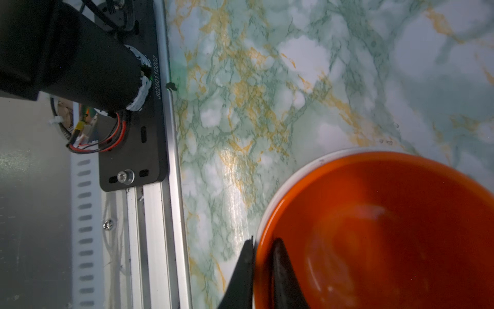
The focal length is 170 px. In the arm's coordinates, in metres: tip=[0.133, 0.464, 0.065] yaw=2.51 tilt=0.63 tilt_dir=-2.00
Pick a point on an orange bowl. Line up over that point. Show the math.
Orange bowl: pixel (381, 221)
Where the gripper would land: (266, 224)
Gap right in the image ≈ 0.075 m
Gap up in the image ≈ 0.011 m
Image right, in the arm's axes = (cos(yaw), sin(yaw)) = (cos(2.51), sin(2.51)) = (-0.807, 0.590)
Image up, in the arm's axes = (-sin(yaw), cos(yaw)) = (-0.590, -0.807)
Move = gap right · image right + gap up · image up = 0.075 · (-0.807, 0.590) + 0.011 · (-0.590, -0.807) = (-0.067, 0.035) m
Target = tip + move = (0.133, 0.464) + (-0.067, 0.035) = (0.066, 0.499) m
Length of the move = √((-0.067)² + 0.035²) = 0.076 m
Lined up before the move (within 0.02 m)? 0.076 ≥ 0.02, so no
